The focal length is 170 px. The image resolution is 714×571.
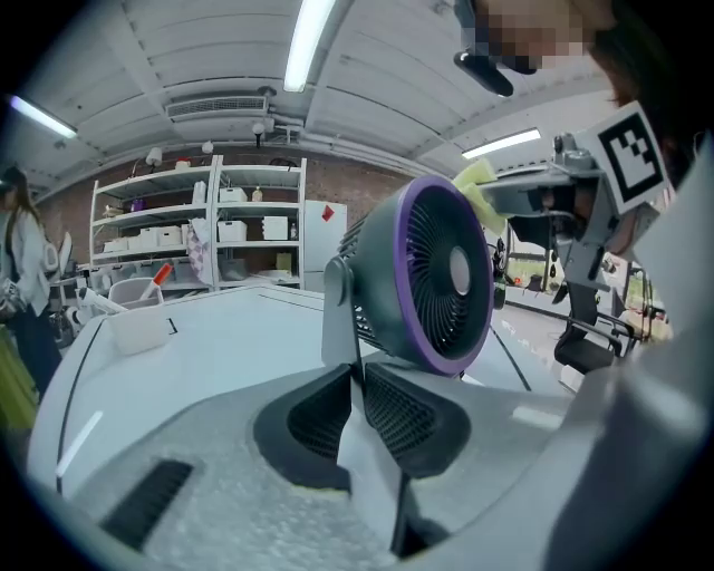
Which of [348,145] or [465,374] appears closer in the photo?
[465,374]

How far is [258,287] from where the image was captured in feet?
1.88

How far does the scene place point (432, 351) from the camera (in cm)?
8.9

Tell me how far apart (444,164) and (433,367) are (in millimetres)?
4235

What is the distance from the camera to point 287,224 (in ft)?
5.73

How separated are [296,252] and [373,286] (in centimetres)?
226.6

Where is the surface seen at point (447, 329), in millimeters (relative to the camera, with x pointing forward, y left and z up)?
(136, -81, -44)

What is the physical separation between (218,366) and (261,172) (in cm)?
217.0

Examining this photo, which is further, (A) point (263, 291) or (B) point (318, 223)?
(B) point (318, 223)

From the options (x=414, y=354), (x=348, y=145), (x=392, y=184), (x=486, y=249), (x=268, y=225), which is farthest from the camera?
(x=392, y=184)

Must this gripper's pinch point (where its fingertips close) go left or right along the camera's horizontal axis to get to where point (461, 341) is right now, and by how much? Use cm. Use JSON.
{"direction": "right", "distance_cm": 8.8}

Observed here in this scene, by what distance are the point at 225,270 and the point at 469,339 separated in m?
2.14

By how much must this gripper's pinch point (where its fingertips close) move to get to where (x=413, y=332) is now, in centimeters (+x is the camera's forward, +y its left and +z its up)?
(-2.9, -2.0, 2.7)

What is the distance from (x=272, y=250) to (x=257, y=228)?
38.7cm

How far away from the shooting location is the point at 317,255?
6.450 feet

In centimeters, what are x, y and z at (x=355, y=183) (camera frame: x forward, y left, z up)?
(262.8, 3.5, 165.9)

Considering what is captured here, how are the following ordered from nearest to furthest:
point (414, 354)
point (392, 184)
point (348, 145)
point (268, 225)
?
point (414, 354), point (268, 225), point (348, 145), point (392, 184)

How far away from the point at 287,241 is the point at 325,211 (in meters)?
0.58

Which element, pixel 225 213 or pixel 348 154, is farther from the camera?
pixel 348 154

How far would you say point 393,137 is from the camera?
7.578 feet

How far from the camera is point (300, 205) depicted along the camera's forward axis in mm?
1748

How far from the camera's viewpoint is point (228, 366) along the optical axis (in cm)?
15.9

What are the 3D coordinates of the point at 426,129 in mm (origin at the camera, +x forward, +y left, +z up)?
(1928, -1051, 2294)

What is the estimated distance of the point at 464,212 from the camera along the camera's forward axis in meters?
0.14

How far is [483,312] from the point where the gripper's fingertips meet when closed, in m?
0.13

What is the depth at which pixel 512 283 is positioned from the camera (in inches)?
117.75

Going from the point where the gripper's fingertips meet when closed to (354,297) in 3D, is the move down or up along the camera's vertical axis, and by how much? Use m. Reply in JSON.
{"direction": "up", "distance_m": 0.042}
